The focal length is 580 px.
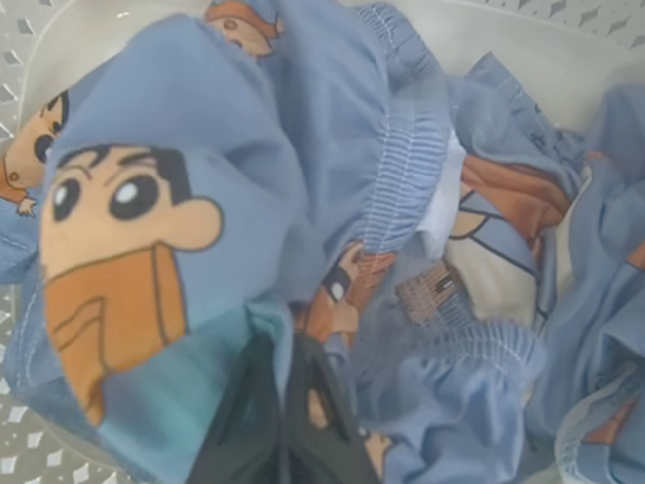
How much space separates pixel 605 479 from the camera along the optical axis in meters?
0.15

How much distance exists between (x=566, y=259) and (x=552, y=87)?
0.262 feet

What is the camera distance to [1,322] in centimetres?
19.6

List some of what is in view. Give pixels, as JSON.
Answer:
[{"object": "light blue fabric clothes", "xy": [373, 224]}]

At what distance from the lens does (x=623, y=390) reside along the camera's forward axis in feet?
0.52

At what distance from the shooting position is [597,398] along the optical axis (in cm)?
16.2

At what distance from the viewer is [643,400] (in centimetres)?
15.0

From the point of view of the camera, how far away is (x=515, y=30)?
0.20 meters

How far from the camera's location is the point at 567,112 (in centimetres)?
22.4

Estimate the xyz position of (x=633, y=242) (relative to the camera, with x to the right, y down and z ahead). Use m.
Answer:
(0.085, 0.000, 0.164)

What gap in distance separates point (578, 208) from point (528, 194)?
0.050 feet

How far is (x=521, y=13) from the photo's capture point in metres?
0.19

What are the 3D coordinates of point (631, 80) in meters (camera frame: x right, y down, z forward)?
(0.104, -0.054, 0.200)
